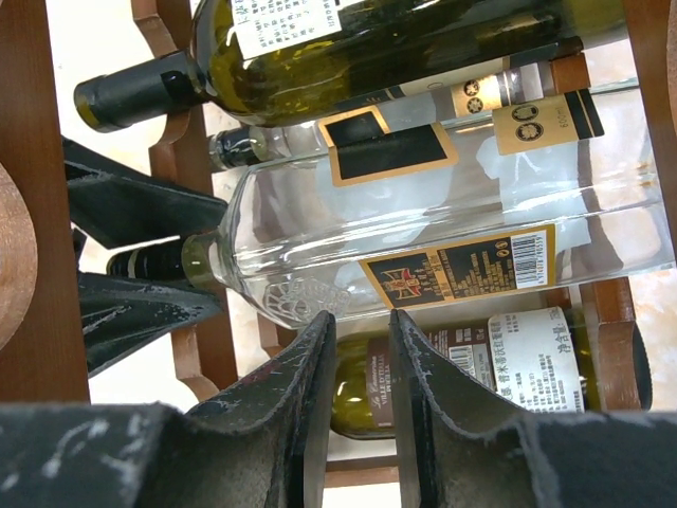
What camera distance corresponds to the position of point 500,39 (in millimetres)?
175

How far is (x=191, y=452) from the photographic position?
42mm

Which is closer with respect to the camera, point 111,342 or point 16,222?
point 16,222

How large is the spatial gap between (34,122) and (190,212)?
8.6 centimetres

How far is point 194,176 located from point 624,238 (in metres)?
0.210

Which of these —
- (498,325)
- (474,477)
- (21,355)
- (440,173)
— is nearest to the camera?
(474,477)

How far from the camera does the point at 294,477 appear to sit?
3.12 inches

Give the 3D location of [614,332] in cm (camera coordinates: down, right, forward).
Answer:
(3.3, 11.5, 18.1)

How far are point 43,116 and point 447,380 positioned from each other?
0.516 feet

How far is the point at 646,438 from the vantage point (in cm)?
3.1

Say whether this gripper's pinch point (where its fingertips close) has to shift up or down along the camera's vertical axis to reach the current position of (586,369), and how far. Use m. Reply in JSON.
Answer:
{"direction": "down", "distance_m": 0.039}

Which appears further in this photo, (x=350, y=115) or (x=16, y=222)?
(x=350, y=115)

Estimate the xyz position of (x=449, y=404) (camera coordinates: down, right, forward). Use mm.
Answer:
(25, 19, 75)

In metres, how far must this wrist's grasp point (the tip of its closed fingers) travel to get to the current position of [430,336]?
0.131

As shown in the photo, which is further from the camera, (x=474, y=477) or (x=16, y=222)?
(x=16, y=222)

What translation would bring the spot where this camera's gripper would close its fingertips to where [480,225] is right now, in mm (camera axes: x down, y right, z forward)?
(-32, 45, 19)

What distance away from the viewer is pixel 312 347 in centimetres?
11.0

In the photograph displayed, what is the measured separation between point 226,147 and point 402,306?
14.2cm

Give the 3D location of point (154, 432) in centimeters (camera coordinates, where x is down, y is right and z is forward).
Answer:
(1.3, -1.4, 3.5)

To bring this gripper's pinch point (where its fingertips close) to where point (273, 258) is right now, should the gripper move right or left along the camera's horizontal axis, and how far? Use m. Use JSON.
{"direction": "left", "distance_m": 0.035}

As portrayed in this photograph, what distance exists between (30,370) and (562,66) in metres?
0.225

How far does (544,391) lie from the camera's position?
0.229m

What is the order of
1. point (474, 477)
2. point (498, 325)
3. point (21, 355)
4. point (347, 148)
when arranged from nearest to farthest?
point (474, 477) < point (21, 355) < point (347, 148) < point (498, 325)

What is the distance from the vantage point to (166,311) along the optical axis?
0.202m

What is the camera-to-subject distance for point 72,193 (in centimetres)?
21.9

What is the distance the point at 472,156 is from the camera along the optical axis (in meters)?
0.172

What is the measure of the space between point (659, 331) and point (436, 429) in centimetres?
33.2
